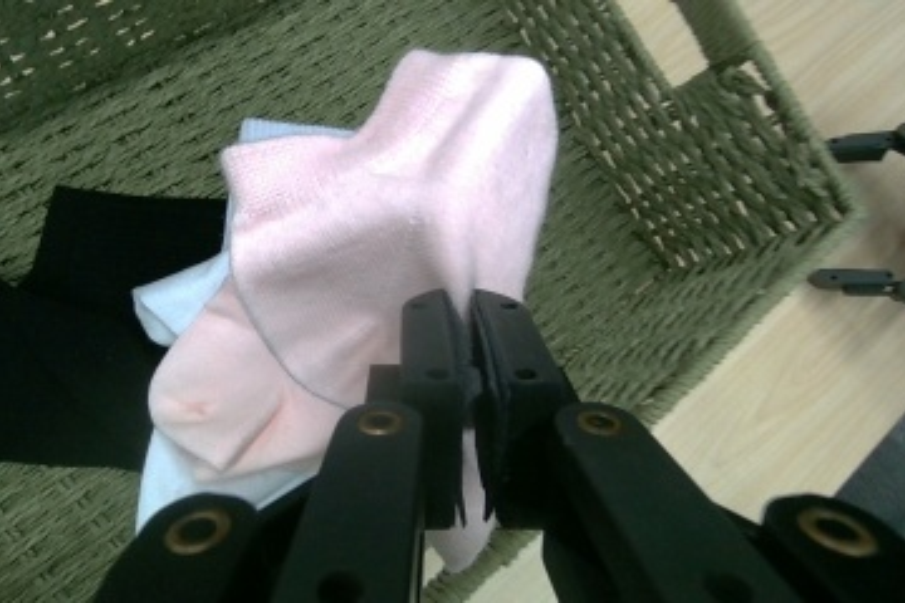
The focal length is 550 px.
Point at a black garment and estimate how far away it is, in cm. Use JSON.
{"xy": [13, 378], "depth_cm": 21.7}
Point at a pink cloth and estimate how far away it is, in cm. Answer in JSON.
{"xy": [385, 214], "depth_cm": 11.5}
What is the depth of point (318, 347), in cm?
14.5
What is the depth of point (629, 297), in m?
0.318
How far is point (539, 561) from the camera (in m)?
0.289
